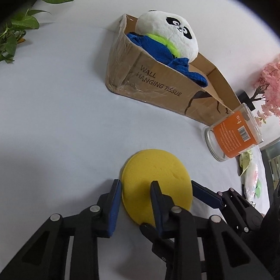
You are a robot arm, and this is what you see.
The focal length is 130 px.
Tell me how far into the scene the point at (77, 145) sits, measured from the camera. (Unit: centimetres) 13.1 cm
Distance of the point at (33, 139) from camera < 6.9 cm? no
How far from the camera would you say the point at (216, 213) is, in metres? 0.181 m
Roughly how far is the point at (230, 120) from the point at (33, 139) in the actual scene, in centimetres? 30.1 cm
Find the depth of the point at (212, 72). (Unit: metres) 0.501 m
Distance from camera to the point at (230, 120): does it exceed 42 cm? no
